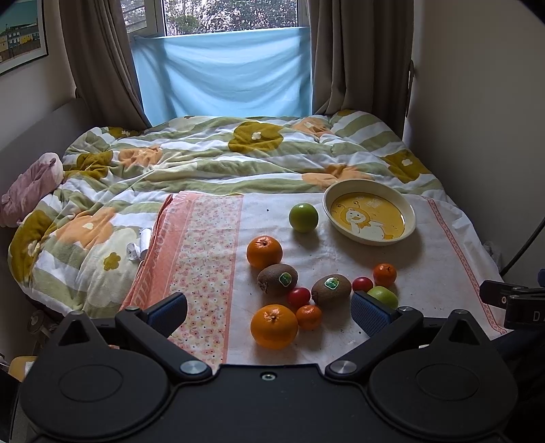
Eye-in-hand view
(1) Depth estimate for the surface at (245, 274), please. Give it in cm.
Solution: approximately 42.3 cm
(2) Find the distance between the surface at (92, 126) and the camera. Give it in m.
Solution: approximately 1.288 m
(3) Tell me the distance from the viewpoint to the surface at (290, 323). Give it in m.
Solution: approximately 0.312 m
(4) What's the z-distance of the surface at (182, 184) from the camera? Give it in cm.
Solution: approximately 96.9 cm
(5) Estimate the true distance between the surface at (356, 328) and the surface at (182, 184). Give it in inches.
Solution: approximately 33.8 in
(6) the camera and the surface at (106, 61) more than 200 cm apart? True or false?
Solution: false
